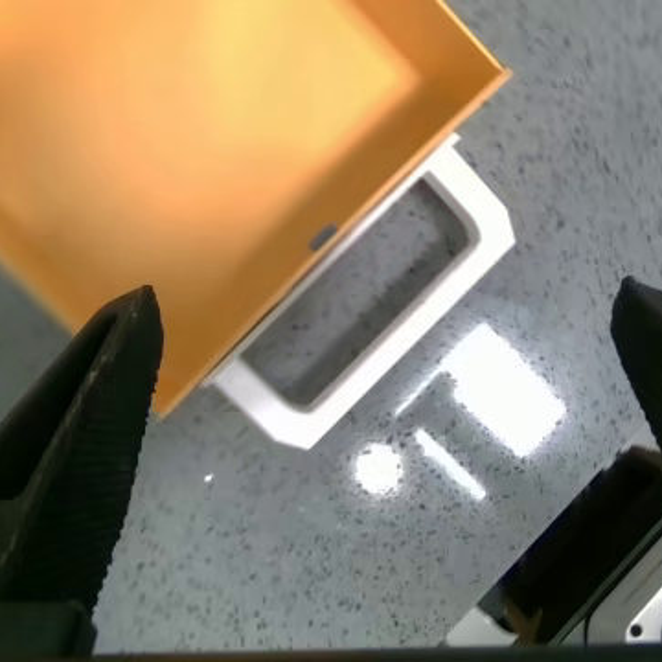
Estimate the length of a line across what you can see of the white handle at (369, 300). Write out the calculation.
True span ≈ 14.9 cm
Edge pixels: (252, 418), (485, 185)
Apparent span = √((485 − 252)² + (418 − 185)²) = 330 px
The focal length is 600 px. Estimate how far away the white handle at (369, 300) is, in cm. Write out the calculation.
Distance from the camera = focal length × true span / apparent span = 600 × 14.9 / 330 = 27.1 cm
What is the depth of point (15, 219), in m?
0.260
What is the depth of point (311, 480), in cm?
29.8
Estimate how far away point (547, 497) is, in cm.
31.2
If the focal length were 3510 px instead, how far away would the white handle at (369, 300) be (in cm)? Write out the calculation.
Distance from the camera = focal length × true span / apparent span = 3510 × 14.9 / 330 = 158.5 cm
